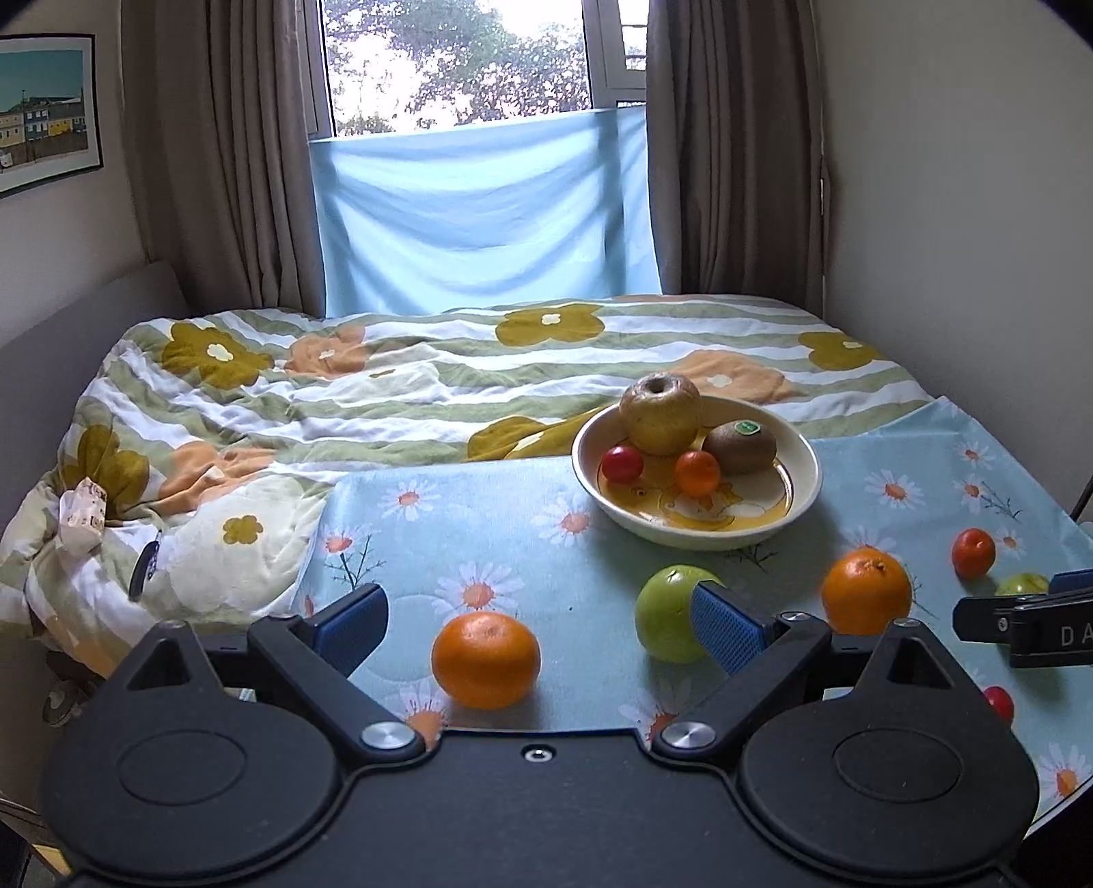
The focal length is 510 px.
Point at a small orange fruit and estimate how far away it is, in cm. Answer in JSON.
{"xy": [697, 473], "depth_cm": 36.4}
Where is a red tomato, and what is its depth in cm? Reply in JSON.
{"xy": [622, 463], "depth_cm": 39.2}
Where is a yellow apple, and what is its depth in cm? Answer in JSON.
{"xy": [660, 414], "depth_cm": 39.1}
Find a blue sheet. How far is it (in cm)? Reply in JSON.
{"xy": [479, 226], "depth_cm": 150.4}
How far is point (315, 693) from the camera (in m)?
0.070
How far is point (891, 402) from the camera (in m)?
0.764
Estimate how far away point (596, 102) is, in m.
1.294
